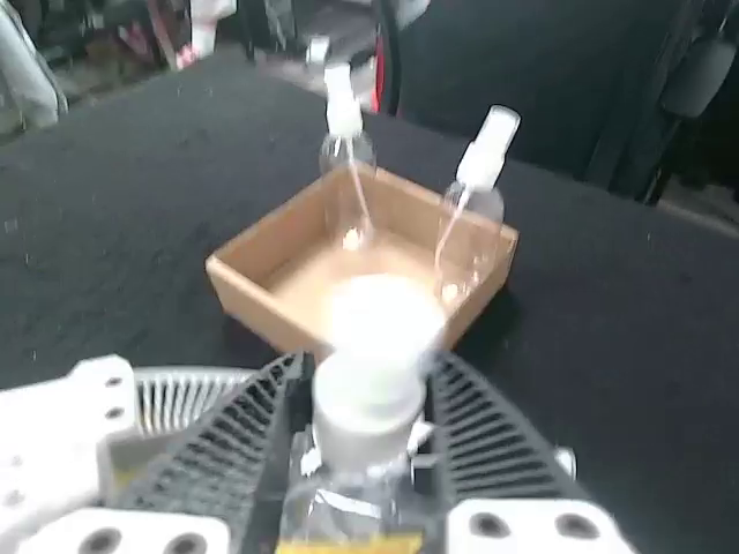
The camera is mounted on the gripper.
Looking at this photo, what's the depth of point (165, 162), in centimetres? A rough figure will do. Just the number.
52
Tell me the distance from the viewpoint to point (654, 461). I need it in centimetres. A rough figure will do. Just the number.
31
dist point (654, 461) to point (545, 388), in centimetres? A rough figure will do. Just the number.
7
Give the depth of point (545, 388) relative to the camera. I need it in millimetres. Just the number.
337
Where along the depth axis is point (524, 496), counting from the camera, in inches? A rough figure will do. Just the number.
3
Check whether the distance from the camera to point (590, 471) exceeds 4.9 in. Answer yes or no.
Yes.
